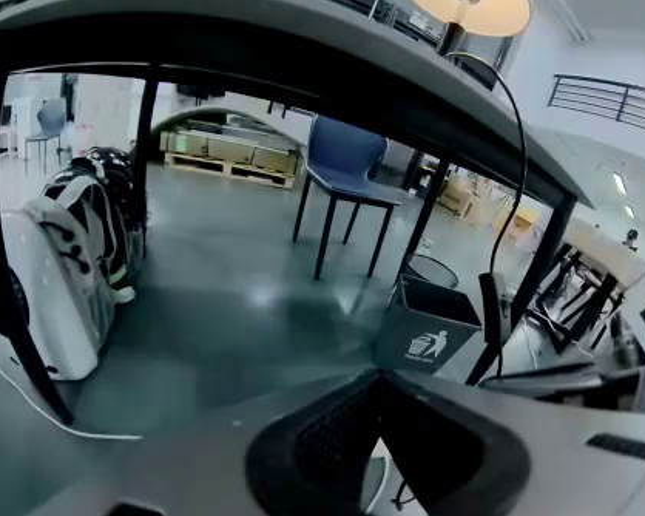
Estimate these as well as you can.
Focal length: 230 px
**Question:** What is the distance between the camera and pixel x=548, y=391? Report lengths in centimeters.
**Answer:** approximately 8.7 cm

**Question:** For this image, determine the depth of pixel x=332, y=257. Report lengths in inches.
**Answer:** approximately 49.9 in

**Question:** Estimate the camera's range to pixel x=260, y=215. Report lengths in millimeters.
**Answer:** approximately 1503 mm

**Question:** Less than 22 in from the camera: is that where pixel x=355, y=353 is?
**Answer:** no

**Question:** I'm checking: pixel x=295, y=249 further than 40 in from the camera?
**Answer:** yes

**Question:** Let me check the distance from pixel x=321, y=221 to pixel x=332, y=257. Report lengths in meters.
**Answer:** approximately 0.468 m

